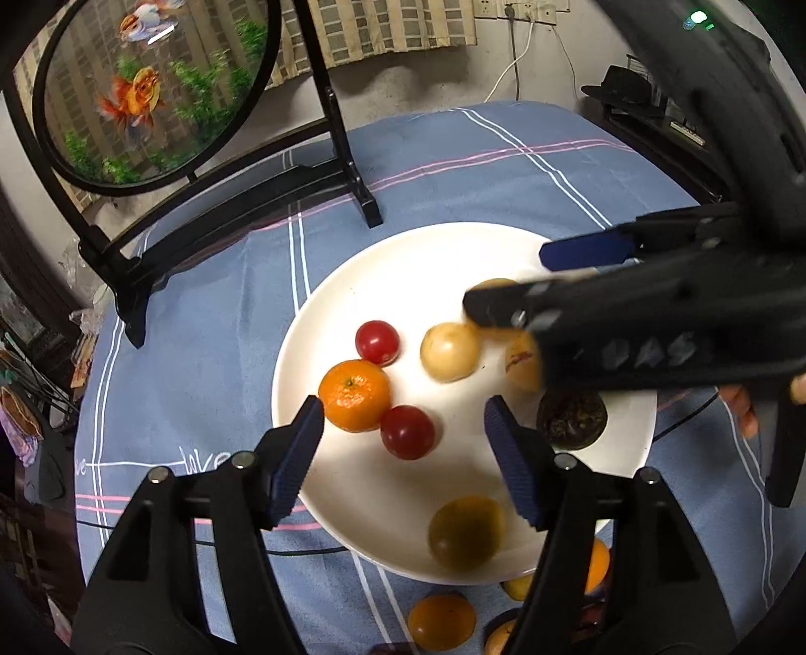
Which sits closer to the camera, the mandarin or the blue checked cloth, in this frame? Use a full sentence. The mandarin and the blue checked cloth differ in depth, and the closer of them is the mandarin.
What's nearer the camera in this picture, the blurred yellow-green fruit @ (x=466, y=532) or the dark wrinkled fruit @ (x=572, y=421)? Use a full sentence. Of the blurred yellow-green fruit @ (x=466, y=532) and the dark wrinkled fruit @ (x=572, y=421), the one in front from the camera's view is the blurred yellow-green fruit.
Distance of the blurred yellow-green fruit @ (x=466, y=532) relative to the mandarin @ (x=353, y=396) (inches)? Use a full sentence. As the crow flies, the mandarin to the blurred yellow-green fruit @ (x=466, y=532) is 4 inches.
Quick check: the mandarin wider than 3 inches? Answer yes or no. No
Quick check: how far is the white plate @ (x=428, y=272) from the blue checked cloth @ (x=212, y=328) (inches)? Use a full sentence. Measured in 3D, the distance from the white plate to the blue checked cloth is 9 inches.
